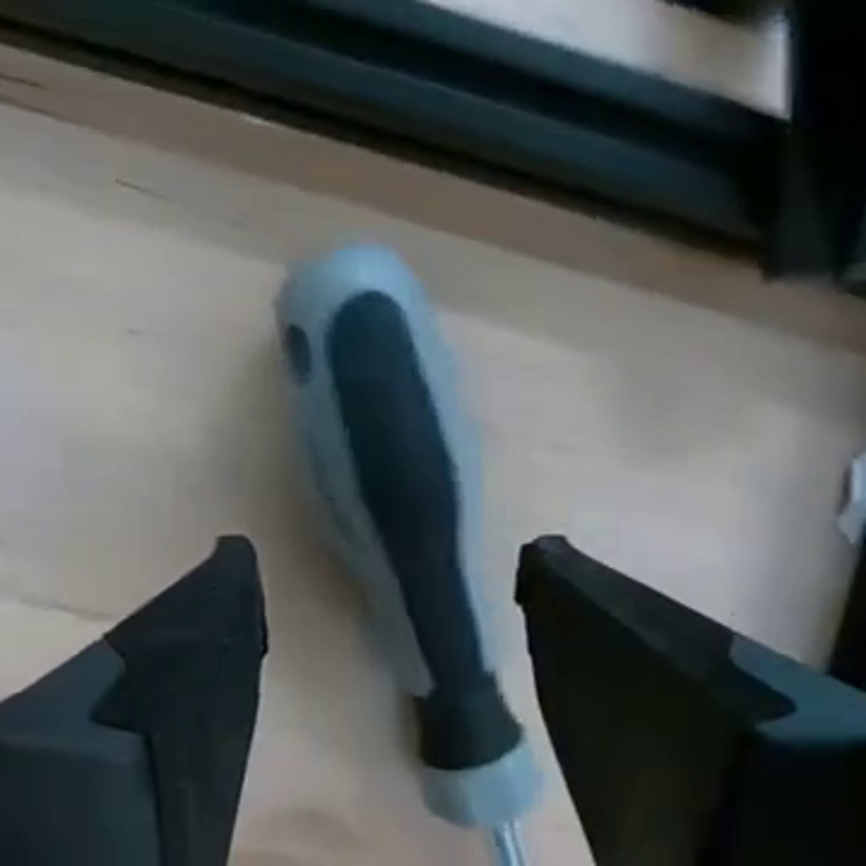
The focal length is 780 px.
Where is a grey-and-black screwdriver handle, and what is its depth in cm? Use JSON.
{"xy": [386, 429], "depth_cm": 12.5}
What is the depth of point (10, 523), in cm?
14.5
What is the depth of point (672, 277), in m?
0.15
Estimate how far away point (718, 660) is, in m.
0.07
